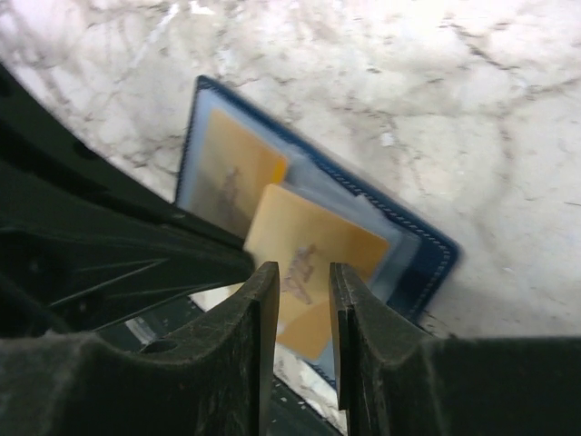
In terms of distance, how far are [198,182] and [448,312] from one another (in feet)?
0.475

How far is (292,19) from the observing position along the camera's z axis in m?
0.173

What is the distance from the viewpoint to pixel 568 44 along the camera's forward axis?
0.359 feet

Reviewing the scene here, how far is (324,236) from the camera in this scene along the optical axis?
0.540 feet

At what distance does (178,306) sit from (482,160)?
0.233 metres

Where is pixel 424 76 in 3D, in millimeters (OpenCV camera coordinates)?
(49, -51, 140)

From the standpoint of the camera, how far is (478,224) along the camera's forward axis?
137mm

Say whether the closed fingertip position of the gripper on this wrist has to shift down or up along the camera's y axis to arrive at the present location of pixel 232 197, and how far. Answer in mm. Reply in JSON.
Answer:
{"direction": "up", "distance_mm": 30}

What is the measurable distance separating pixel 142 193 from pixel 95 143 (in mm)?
186

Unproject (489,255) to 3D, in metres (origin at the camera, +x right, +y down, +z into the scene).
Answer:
(0.072, 0.014, 0.137)

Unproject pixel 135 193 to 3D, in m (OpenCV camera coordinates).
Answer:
(-0.062, -0.010, 0.163)

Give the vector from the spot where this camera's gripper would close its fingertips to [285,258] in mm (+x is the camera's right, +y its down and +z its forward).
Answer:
(-8, -2, 25)

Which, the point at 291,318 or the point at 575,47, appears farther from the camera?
the point at 291,318

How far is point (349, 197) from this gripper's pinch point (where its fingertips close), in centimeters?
3.9

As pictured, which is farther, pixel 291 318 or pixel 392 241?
pixel 291 318

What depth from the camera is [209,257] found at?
0.166 metres

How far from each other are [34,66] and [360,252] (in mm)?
358

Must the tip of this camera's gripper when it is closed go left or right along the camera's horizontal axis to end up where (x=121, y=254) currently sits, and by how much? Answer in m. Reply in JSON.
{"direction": "left", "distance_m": 0.072}

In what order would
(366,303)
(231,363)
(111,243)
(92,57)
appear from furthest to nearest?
(92,57), (111,243), (366,303), (231,363)

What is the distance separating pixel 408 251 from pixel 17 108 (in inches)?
5.97

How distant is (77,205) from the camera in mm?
145

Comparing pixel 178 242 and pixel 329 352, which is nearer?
pixel 178 242

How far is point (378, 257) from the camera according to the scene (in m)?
0.160

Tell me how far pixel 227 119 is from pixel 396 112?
3.37 inches

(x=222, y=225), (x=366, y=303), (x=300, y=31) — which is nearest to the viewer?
(x=366, y=303)

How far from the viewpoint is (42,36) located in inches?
13.51

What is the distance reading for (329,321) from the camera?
0.565 feet
